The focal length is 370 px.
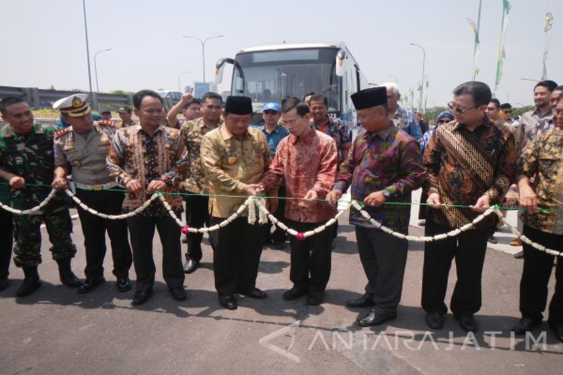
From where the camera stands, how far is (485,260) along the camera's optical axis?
4730 millimetres

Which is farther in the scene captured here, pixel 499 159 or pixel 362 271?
pixel 362 271

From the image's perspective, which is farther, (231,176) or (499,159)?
(231,176)

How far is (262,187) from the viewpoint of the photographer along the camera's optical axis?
341cm

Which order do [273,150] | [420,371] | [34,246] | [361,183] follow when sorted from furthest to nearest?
1. [273,150]
2. [34,246]
3. [361,183]
4. [420,371]

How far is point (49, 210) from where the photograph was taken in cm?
395

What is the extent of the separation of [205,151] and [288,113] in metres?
0.83

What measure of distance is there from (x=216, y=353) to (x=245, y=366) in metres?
0.29

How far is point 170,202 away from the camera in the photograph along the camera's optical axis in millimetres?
3654

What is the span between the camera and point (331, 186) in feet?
11.2

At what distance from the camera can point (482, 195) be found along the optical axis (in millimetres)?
2965

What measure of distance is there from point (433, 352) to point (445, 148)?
62.9 inches

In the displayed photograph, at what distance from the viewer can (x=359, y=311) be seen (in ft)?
11.6

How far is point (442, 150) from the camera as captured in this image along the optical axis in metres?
3.13

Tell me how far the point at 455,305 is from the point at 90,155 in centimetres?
372

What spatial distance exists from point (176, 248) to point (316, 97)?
256 centimetres

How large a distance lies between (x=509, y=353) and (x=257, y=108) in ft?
22.1

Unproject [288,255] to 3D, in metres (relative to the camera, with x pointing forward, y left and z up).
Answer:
(5.08, -0.10, -0.93)

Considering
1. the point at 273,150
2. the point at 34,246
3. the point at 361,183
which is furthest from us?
the point at 273,150

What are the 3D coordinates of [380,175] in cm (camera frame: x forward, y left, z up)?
(311, -82, 10)

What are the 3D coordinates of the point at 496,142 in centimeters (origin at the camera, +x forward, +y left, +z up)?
(289, -166, 35)

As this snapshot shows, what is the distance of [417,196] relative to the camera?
28.0ft

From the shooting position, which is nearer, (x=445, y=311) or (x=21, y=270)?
(x=445, y=311)
